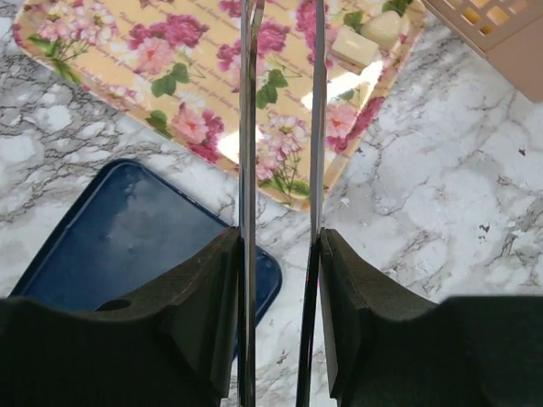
[request] How far forward until the jaws are level with the dark blue lid seen at [130, 232]?
[reply] Roughly 0.093 m
[request] Quick one: lateral offset from the jaws to the dark blue lid seen at [130, 232]?
[reply] Left 0.140 m
